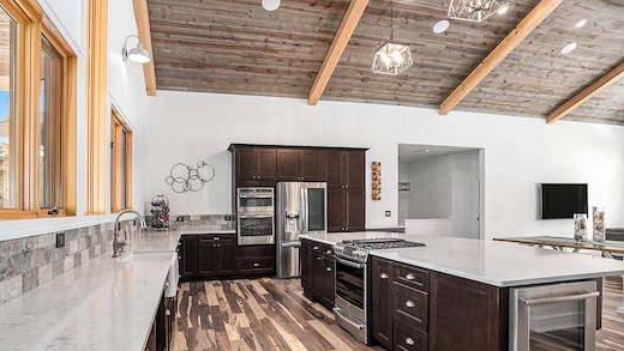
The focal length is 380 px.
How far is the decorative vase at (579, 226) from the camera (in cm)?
490.6
